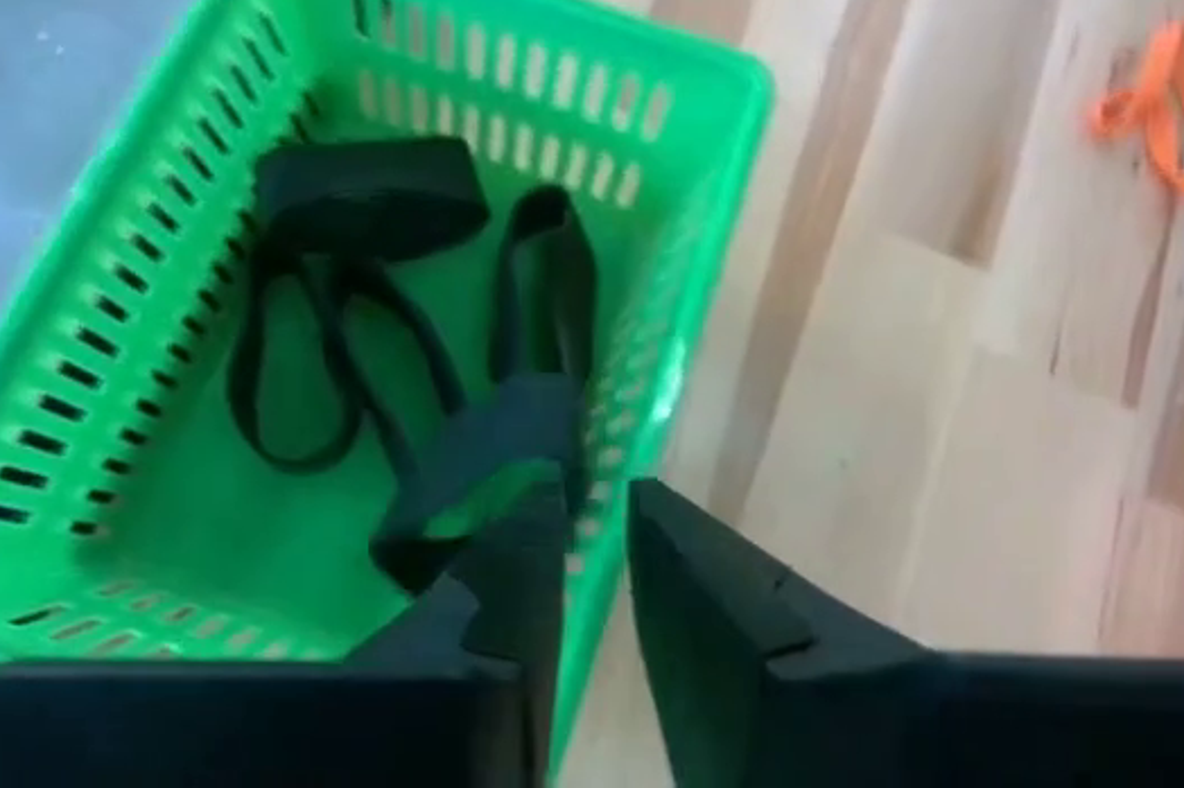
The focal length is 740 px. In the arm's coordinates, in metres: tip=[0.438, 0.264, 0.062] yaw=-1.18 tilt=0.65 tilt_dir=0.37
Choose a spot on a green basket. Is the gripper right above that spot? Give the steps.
Green basket: at (91, 531)
Spot straight below the gripper: (596, 525)
Error right in the image ≈ -0.106 m
Error up in the image ≈ 0.004 m
Image right, in the arm's axes = (cos(yaw), sin(yaw)) = (cos(-1.18), sin(-1.18)) = (0.381, -0.925)
Image up, in the arm's axes = (-sin(yaw), cos(yaw)) = (0.925, 0.381)
Move = error right * image right + error up * image up = -0.106 * (0.381, -0.925) + 0.004 * (0.925, 0.381) = (-0.037, 0.100) m
Goal = tip + move = (0.438, 0.264) + (-0.037, 0.100) = (0.401, 0.364) m
Distance to move = sqrt((-0.037)^2 + 0.100^2) = 0.107 m
Lined up (within 0.02 m)? 0.107 >= 0.02, so no
